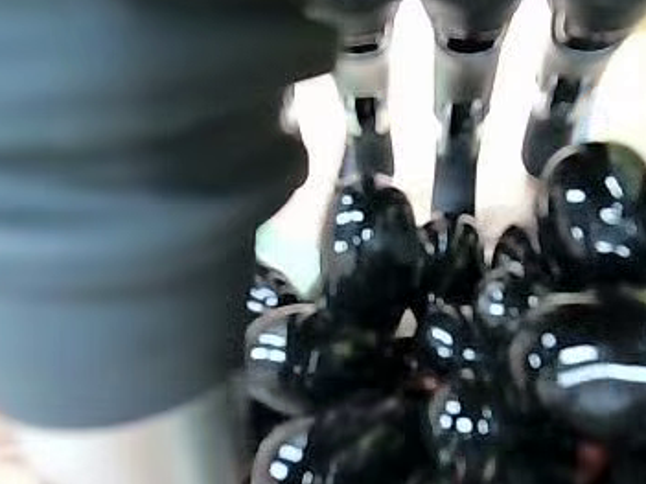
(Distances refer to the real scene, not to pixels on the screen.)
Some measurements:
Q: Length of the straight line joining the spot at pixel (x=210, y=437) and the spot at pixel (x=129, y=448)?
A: 0.009 m
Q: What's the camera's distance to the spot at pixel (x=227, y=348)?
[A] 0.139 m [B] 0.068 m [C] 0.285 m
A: B
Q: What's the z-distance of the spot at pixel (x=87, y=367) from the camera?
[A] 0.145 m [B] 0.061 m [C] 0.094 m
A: B
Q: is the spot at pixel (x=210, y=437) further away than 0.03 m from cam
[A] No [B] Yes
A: B
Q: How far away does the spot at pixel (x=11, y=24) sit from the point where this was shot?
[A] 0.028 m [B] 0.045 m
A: B
